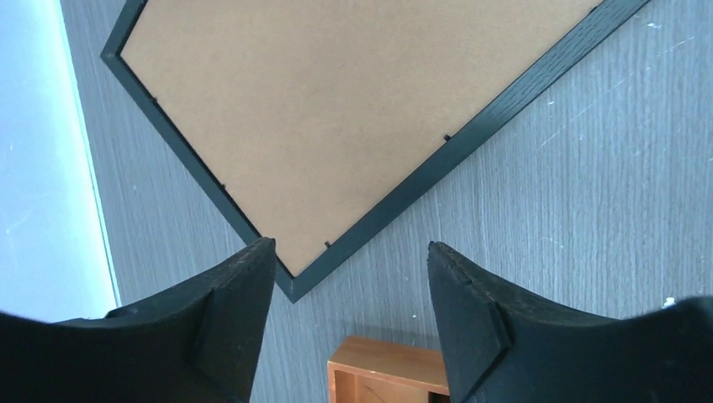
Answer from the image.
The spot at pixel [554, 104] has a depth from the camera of 26 centimeters.
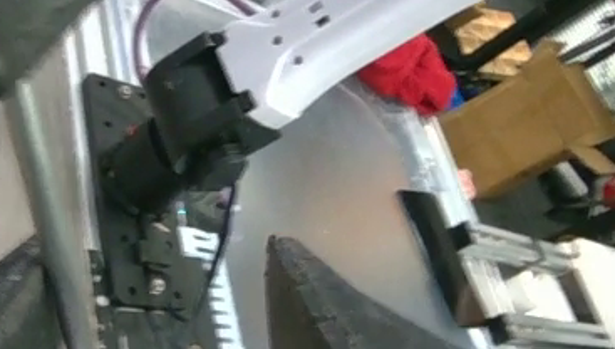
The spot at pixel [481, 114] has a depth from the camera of 220 centimeters.
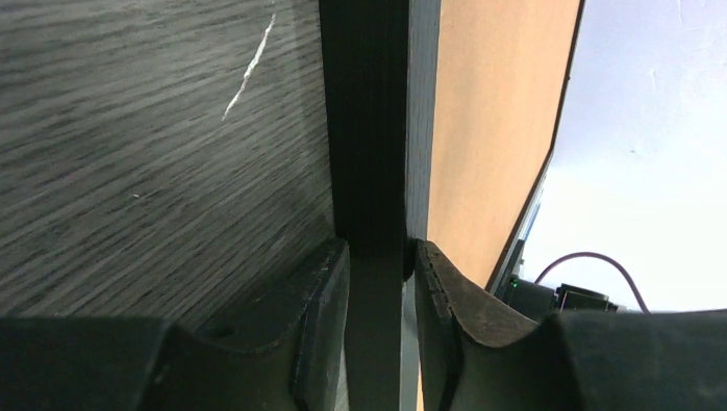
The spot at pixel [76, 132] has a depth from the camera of 7 centimeters.
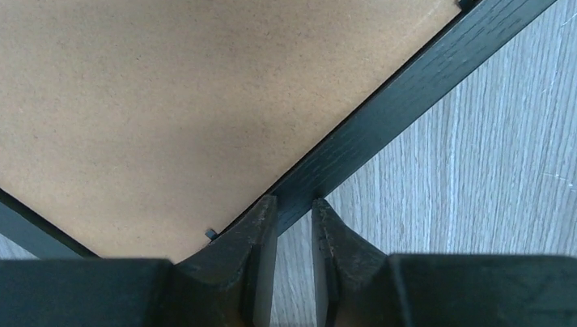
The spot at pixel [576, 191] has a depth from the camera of 16 centimeters.
